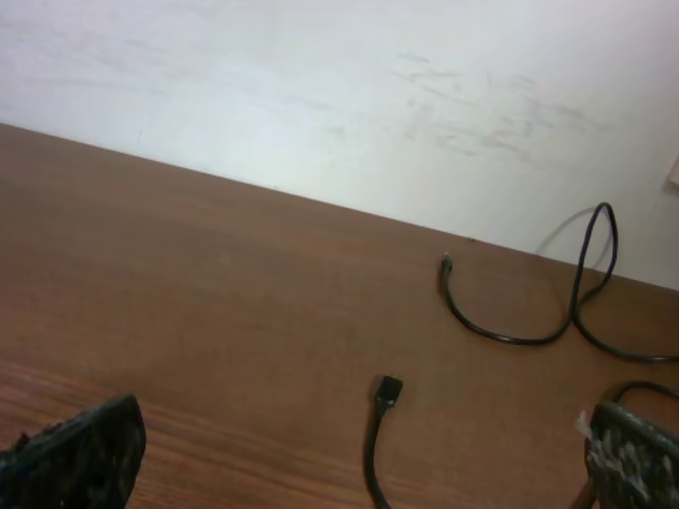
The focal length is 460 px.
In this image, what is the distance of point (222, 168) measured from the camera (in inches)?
25.32

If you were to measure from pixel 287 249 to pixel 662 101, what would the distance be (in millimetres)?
466

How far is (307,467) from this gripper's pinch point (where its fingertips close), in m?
0.210

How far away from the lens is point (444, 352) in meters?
0.399

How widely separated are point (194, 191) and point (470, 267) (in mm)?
355

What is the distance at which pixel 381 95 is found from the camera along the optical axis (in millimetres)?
562

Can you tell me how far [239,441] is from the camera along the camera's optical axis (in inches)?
11.32

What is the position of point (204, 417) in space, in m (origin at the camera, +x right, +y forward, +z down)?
(-0.086, 0.299, 0.105)

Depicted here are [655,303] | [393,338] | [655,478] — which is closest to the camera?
[655,478]

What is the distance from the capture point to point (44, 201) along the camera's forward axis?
49.8 centimetres

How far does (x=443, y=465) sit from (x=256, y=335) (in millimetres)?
172

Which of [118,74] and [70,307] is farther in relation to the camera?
[118,74]

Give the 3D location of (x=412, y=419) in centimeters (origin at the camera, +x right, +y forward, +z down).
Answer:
(5.3, 32.7, 11.8)

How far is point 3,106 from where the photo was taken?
0.657 meters

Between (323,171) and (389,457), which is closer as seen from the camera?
(389,457)

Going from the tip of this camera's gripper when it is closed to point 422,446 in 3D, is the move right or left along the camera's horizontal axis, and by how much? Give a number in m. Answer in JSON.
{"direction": "right", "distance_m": 0.050}

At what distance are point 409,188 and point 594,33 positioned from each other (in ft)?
0.904

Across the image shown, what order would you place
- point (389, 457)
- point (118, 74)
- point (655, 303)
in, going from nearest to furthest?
point (389, 457) → point (655, 303) → point (118, 74)

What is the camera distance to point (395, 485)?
0.278 m

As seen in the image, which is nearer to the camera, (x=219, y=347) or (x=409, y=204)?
(x=219, y=347)

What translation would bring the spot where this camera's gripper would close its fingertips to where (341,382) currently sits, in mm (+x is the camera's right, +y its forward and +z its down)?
(-4, 252, 62)

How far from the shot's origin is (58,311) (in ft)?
1.184

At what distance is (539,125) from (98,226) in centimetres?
50.8

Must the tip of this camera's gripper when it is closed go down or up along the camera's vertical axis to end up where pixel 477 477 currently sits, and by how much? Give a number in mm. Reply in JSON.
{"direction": "down", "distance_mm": 111}

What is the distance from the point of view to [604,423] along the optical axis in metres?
0.085

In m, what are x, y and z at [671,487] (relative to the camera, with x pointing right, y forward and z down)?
(0.051, 0.066, 0.036)

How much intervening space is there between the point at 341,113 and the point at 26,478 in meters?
0.556
